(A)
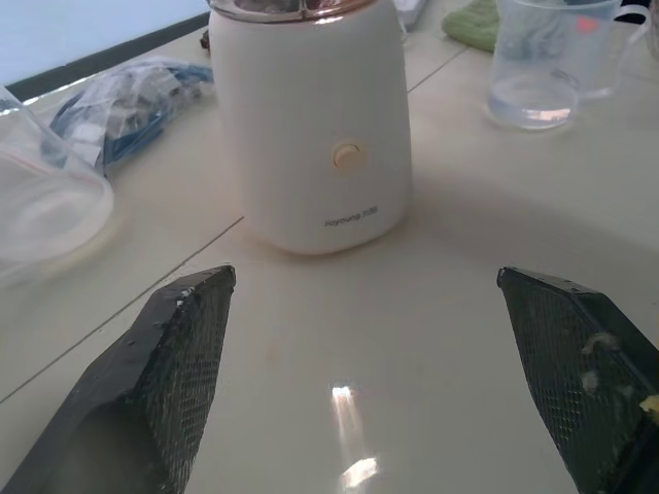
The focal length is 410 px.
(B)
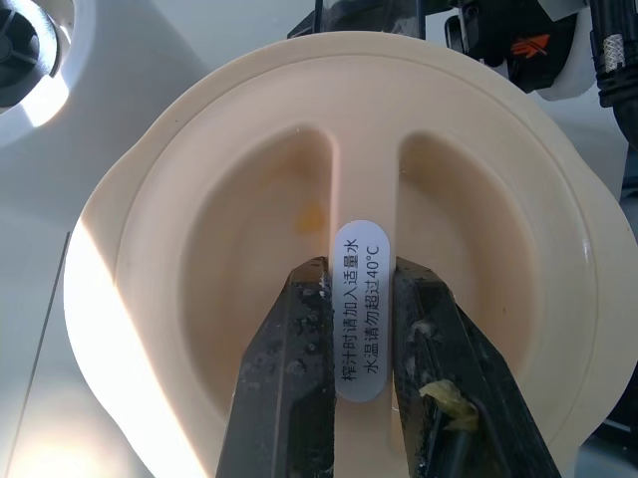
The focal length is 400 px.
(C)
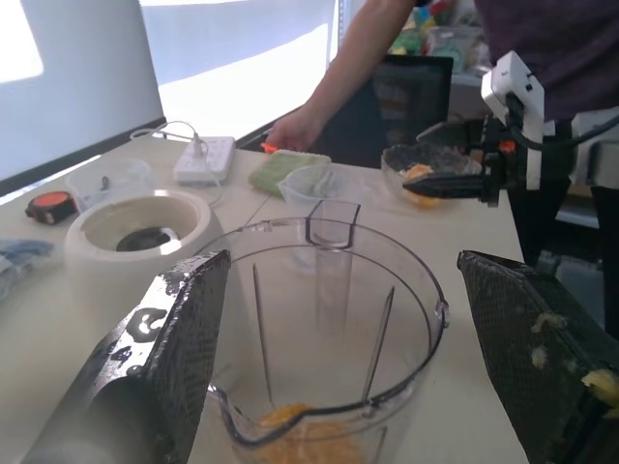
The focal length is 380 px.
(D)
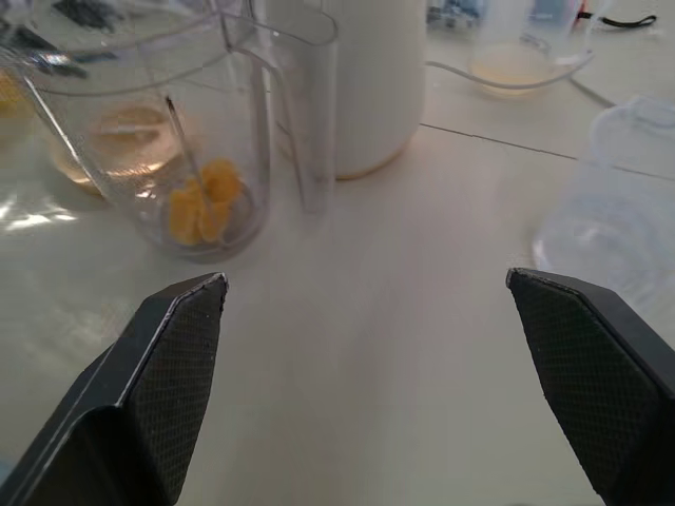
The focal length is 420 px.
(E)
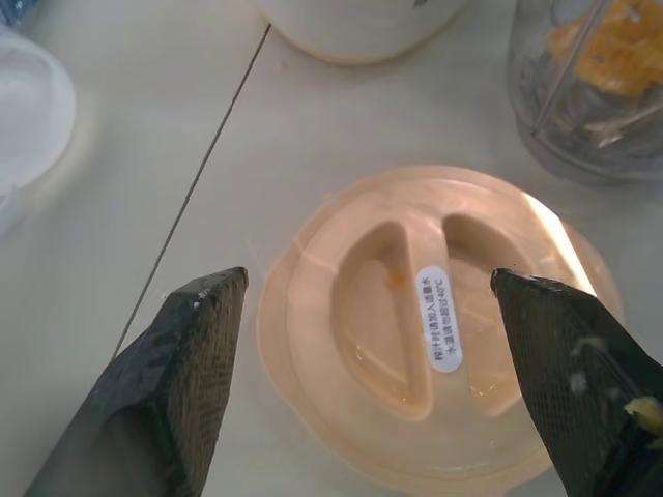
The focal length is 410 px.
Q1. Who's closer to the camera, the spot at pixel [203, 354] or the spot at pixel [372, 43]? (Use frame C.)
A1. The spot at pixel [203, 354].

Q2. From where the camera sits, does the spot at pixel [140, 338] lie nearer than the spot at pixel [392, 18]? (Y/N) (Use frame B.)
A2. Y.

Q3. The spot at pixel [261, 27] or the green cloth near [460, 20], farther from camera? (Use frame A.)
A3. The green cloth near [460, 20].

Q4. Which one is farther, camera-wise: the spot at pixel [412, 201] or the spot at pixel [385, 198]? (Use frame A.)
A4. The spot at pixel [412, 201].

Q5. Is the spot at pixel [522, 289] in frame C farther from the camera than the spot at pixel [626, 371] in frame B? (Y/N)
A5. N.

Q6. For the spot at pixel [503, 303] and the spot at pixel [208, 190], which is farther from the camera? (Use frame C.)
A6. The spot at pixel [208, 190].

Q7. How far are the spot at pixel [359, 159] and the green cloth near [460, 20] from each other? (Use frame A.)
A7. 43.1cm.

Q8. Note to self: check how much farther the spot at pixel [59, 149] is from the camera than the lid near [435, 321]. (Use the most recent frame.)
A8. 7.8cm.

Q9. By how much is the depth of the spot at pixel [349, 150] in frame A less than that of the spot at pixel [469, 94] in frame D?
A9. 18.4cm.

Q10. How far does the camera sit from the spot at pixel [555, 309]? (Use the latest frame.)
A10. 7.3cm.

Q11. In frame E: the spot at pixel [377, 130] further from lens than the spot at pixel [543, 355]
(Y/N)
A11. Y.

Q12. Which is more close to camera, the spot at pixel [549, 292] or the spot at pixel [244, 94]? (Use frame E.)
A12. The spot at pixel [549, 292].

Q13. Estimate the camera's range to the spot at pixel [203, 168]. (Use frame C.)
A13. 67.0cm.

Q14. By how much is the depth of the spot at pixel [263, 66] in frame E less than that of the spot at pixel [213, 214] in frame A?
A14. 11.0cm.

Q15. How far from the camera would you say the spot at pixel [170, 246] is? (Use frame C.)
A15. 26.1cm.

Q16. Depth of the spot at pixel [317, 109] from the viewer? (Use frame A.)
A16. 22.6cm.

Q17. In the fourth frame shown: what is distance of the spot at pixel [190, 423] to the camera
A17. 7.4cm.

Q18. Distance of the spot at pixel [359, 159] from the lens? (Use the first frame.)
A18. 24.9cm.

